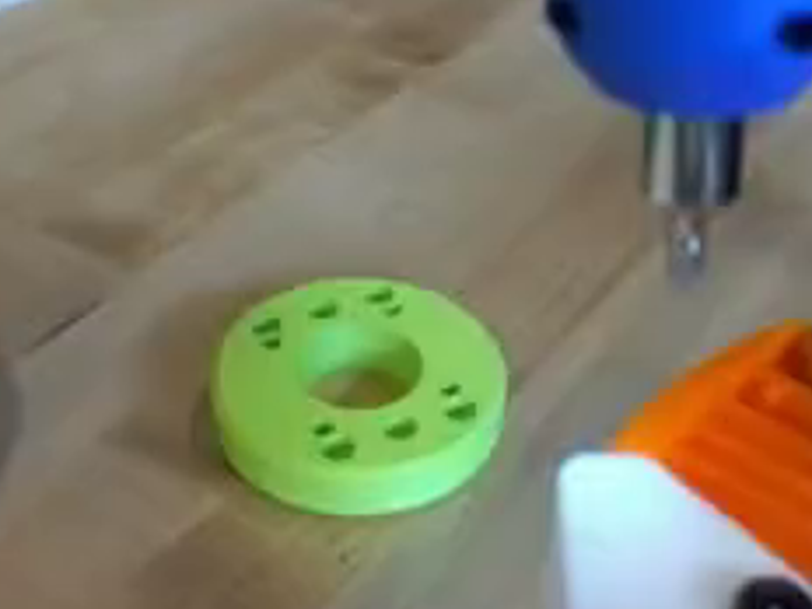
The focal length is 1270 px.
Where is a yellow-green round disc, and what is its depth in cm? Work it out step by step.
Position in the image: (358, 386)
Opposite edges: (211, 397), (505, 397)
Size in the image = 505 - 211 = 294 px
Physical size ≈ 8.5 cm
Depth = focal length × physical size / size in the image = 1270 × 8.5 / 294 = 36.7 cm
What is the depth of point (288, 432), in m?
0.357
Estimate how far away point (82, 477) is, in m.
0.366
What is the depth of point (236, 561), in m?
0.346
